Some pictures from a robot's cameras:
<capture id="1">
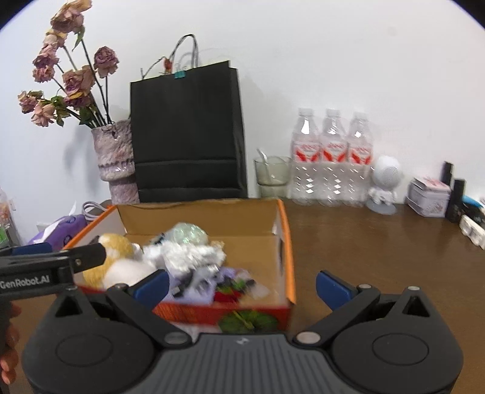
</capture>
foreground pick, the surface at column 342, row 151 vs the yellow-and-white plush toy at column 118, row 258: the yellow-and-white plush toy at column 118, row 258
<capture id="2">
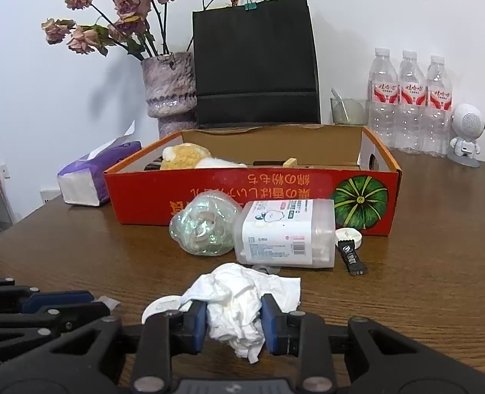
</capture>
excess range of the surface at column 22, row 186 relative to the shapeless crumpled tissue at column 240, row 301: 1.063 meters
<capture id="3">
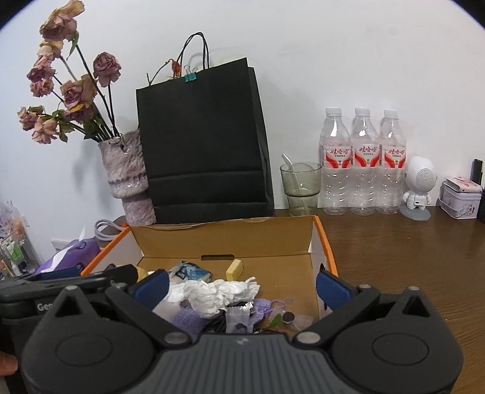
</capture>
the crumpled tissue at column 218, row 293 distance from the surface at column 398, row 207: 0.437 meters
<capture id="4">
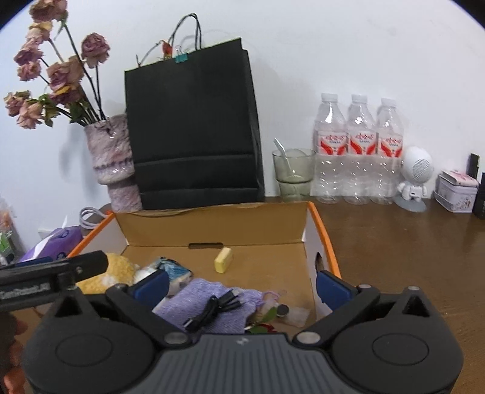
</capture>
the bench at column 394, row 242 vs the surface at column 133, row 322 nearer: the surface at column 133, row 322
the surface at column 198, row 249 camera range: 0.353 meters
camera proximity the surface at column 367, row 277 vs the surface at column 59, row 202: the surface at column 367, row 277
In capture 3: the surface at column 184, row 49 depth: 0.382 meters
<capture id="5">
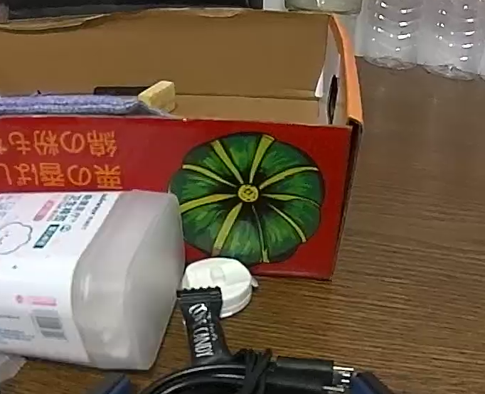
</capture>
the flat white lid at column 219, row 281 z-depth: 0.201 meters
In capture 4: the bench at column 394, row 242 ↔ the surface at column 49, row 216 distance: 1.256 meters
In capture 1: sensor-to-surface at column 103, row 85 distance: 0.461 meters
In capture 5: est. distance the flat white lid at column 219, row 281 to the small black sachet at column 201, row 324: 0.026 meters
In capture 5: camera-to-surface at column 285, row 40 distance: 0.386 meters
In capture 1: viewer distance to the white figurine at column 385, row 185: 0.442 meters
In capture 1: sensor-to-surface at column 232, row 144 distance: 0.420 meters
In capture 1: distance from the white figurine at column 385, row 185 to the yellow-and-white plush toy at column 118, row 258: 0.539 meters
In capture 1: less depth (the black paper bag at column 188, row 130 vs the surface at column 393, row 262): the surface at column 393, row 262
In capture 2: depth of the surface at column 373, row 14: 0.489 meters
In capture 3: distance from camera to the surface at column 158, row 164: 0.435 meters
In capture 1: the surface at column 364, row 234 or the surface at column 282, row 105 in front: the surface at column 364, row 234
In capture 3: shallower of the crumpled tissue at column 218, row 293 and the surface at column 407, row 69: the crumpled tissue at column 218, row 293
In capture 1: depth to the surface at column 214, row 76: 0.370 meters
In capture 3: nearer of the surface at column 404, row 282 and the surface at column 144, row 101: the surface at column 404, row 282
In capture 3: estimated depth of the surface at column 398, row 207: 0.418 meters
